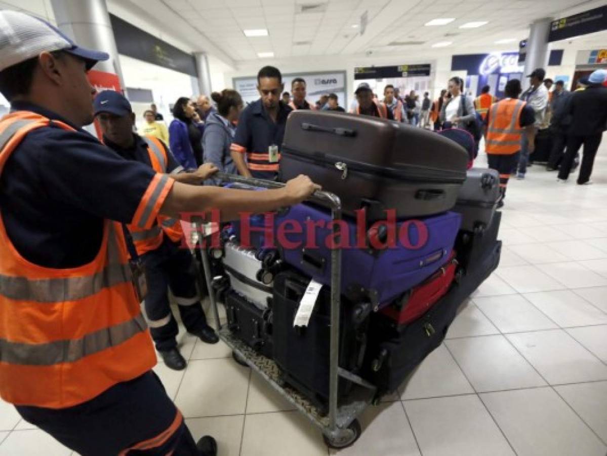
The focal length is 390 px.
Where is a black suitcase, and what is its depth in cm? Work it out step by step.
Pixel: (374, 163)
Opposite edges: (285, 141), (460, 183)
Size in the image = √((460 - 285)² + (183 - 141)²) = 180 px
True size ≈ 67.1 cm
Depth = focal length · true size / size in the image = 390 · 67.1 / 180 = 145.4 cm
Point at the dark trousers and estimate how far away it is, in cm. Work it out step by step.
Pixel: (181, 287)
Opposite edges: (167, 237), (173, 348)
Size in the image = √((173 - 167)² + (348 - 237)²) = 111 px
True size ≈ 62.3 cm
Depth = focal length · true size / size in the image = 390 · 62.3 / 111 = 218.9 cm
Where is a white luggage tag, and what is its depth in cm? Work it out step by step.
Pixel: (307, 303)
Opposite edges: (298, 325), (316, 281)
Size in the image = √((316 - 298)² + (325 - 281)²) = 48 px
True size ≈ 16.8 cm
Depth = focal length · true size / size in the image = 390 · 16.8 / 48 = 136.5 cm
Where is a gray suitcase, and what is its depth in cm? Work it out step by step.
Pixel: (247, 274)
Opposite edges: (226, 242), (267, 306)
Size in the image = √((267 - 226)² + (306 - 242)²) = 76 px
True size ≈ 36.6 cm
Depth = focal length · true size / size in the image = 390 · 36.6 / 76 = 187.8 cm
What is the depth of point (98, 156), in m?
0.927
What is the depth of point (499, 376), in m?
2.008
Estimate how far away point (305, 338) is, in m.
1.552
